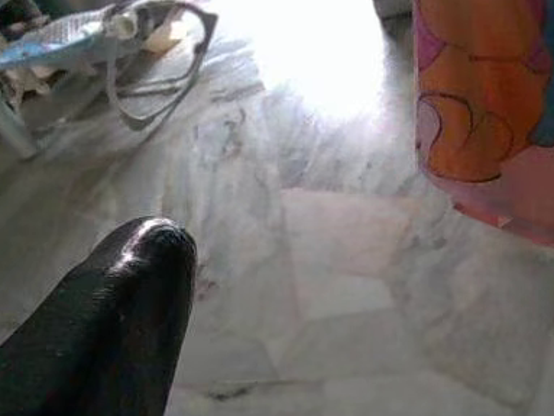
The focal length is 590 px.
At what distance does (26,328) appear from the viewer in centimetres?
7.3

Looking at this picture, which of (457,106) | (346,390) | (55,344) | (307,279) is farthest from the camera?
(307,279)

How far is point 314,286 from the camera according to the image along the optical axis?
1.051 m

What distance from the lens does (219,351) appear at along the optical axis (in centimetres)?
102.7

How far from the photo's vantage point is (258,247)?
3.894 feet

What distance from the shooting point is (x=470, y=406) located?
786 millimetres

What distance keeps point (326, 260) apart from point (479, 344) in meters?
0.338

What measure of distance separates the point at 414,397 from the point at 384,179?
49.4cm

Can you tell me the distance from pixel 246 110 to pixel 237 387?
0.856m

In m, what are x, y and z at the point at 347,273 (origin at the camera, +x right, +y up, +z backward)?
(0.127, -0.116, -1.042)

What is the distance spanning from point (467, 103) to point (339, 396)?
57.8 centimetres

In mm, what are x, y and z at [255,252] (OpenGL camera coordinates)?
(-40, -89, -1180)

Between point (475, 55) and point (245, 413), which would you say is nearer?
point (475, 55)

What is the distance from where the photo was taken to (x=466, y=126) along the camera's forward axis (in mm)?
427

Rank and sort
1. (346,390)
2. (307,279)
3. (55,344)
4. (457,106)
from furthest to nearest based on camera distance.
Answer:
1. (307,279)
2. (346,390)
3. (457,106)
4. (55,344)

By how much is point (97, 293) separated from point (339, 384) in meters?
0.861

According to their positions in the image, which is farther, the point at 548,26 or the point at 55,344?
the point at 548,26

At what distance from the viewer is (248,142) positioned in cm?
149.2

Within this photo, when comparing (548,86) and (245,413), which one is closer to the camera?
(548,86)

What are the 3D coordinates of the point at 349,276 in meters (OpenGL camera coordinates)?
(0.129, -0.121, -1.035)

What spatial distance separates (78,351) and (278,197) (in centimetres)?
121.8

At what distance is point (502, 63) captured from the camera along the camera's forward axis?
44.1 centimetres

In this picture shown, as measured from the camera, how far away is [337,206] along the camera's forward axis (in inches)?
46.61
